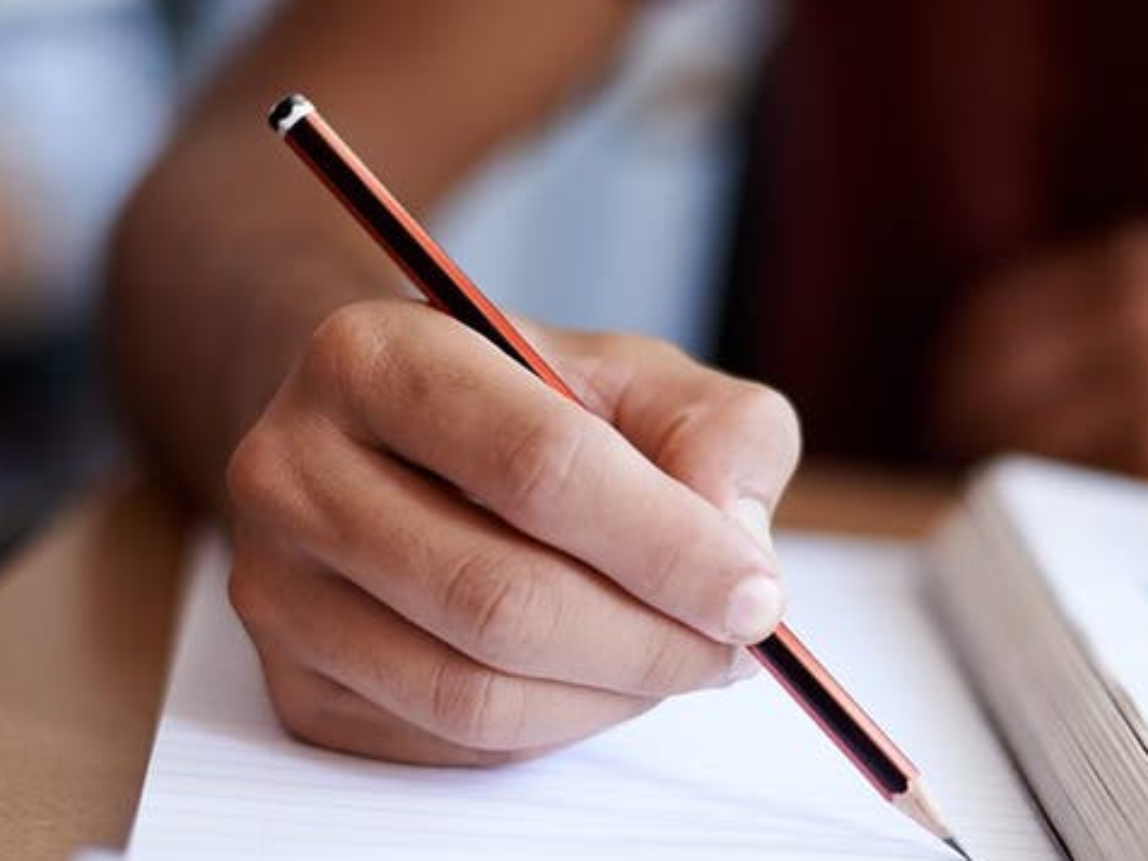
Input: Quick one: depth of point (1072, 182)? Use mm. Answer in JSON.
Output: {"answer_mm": 814}
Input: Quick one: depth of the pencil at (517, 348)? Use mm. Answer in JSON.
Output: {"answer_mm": 469}
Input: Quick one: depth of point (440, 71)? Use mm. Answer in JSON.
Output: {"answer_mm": 747}
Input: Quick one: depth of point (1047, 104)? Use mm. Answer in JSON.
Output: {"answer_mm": 815}
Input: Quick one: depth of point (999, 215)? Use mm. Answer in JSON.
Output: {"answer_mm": 821}
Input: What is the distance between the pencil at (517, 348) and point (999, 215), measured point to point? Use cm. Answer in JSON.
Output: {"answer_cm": 38}
